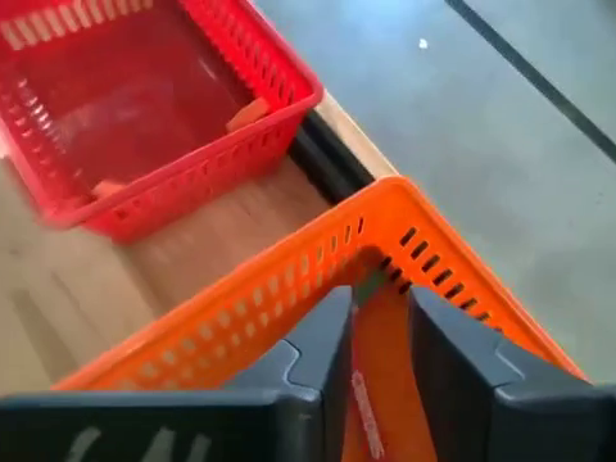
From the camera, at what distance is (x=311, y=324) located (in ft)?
0.262

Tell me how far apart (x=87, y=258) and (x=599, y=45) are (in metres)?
1.454

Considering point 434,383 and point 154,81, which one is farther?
point 154,81

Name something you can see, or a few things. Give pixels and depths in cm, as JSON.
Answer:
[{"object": "red-orange stick", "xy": [361, 398], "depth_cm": 17.5}]

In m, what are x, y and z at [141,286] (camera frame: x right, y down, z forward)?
(-0.073, 0.025, 0.191)

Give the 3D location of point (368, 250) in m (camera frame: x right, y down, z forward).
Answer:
(0.028, 0.009, 0.187)

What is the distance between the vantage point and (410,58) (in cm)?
100.1

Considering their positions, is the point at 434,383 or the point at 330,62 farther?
the point at 330,62

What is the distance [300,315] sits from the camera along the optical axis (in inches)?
7.61

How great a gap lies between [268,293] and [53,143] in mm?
134

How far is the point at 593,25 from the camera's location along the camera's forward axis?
3.848ft

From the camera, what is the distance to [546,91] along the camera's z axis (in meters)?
1.056

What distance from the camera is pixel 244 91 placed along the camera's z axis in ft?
0.735

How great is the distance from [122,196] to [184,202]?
0.040 m

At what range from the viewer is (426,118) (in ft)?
3.062

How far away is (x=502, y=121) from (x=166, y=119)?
927 mm

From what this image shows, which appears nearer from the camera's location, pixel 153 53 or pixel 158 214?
pixel 158 214

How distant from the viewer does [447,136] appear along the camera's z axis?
0.918m
